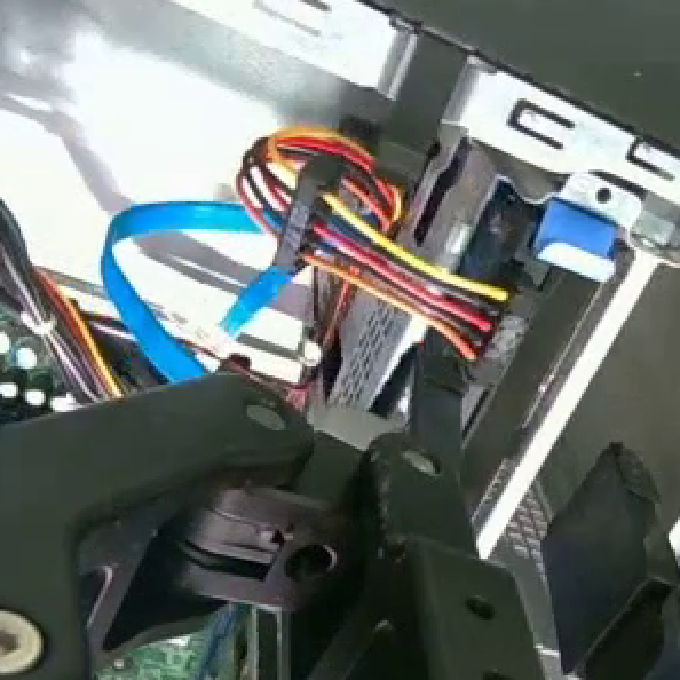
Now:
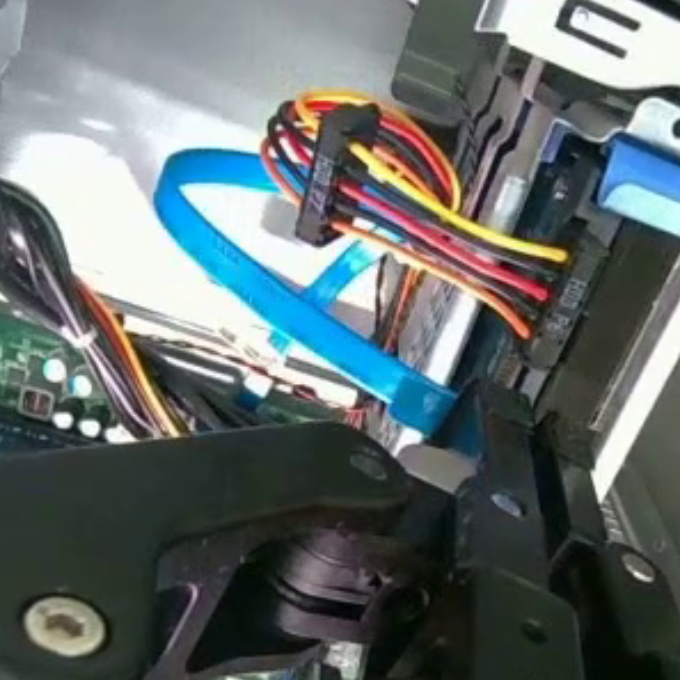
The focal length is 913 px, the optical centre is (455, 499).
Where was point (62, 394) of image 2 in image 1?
[6, 365]
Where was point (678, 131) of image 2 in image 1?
[601, 197]
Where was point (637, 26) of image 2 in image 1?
[572, 125]
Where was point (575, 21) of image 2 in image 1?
[523, 120]
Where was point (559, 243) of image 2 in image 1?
[500, 283]
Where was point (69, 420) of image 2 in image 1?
[14, 389]
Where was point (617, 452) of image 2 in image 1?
[542, 446]
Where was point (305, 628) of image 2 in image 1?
moved
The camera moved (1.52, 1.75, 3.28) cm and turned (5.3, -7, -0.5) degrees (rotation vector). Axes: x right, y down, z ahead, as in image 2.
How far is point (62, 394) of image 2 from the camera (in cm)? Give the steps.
Same point in image 1: (6, 365)
Lens distortion: small
Without the rotation = (6, 365) rotated by (-5.3, 7, 0.5) degrees = (141, 452)
Disparity in x = 141 - 62 = 79 px
Pixels from centre = 141 - 455 = -314 px
Depth = (focal length · move right - pixels from centre · move ahead) / disparity = (913 · 1.52 - (-314) · 3.28) / 79 = (1387.76 - (-1029.92)) / 79 = 2417.68 / 79 = 30.6 cm
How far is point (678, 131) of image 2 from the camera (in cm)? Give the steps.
Same point in image 1: (601, 197)
Lens distortion: small
Without the rotation = (601, 197) rotated by (-5.3, 7, 0.5) degrees = (715, 283)
Disparity in y = 283 - 131 = 152 px
Pixels from centre = 283 - 499 = -216 px
Depth = (focal length · move down - pixels from centre · move ahead) / disparity = (913 · 1.75 - (-216) · 3.28) / 152 = (1597.75 - (-708.48)) / 152 = 2306.23 / 152 = 15.2 cm
